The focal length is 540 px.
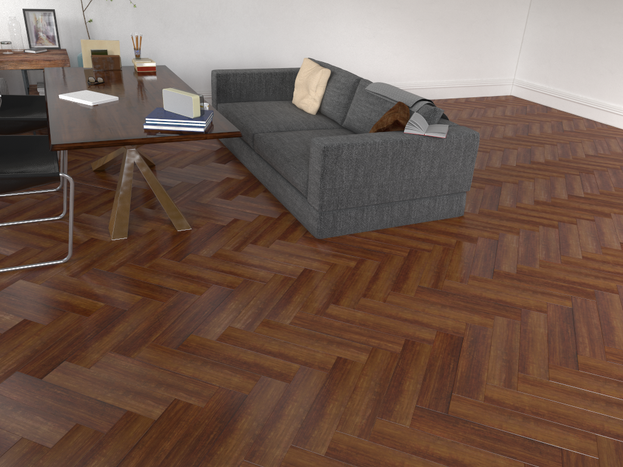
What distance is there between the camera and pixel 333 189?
349 centimetres

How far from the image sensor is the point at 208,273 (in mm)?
3148

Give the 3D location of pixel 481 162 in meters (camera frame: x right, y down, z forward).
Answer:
(1.66, -0.81, 5.28)

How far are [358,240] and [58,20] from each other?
409 cm

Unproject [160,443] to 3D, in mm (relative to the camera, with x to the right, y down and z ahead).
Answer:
(-569, 747, 2031)

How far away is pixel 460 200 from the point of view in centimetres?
400

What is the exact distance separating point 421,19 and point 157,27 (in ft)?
11.3

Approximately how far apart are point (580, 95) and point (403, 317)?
5.90 meters

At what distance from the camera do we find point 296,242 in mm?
3558

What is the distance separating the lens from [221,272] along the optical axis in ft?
10.4

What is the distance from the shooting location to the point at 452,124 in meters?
3.94

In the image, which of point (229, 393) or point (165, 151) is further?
point (165, 151)

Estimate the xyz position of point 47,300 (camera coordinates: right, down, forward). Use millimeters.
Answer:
(-1385, 287, 2826)

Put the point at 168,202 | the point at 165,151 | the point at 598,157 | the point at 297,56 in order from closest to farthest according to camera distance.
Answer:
the point at 168,202
the point at 165,151
the point at 598,157
the point at 297,56

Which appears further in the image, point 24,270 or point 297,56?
point 297,56

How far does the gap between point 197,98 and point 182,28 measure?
340 cm

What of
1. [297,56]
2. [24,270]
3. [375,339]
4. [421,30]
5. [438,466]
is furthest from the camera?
[421,30]

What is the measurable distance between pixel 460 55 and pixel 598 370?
613 cm

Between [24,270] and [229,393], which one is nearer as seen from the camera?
[229,393]

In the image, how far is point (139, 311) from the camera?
2.78 metres

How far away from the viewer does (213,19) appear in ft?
19.9

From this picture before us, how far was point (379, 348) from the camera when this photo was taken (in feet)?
8.56

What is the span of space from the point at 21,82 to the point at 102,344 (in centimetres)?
423
